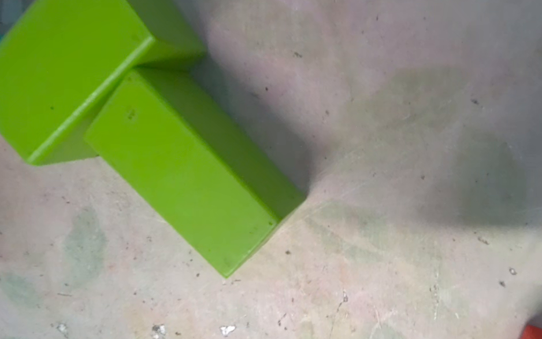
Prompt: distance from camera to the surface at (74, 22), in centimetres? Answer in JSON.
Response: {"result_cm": 13.8}

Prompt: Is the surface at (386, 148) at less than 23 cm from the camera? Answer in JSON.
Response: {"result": true}

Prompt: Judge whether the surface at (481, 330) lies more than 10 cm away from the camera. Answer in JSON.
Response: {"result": true}

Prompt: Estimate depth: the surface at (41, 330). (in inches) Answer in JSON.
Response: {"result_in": 8.2}

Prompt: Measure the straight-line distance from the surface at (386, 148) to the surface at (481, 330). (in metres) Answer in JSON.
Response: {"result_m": 0.079}

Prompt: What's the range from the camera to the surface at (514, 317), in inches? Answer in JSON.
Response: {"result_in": 5.2}

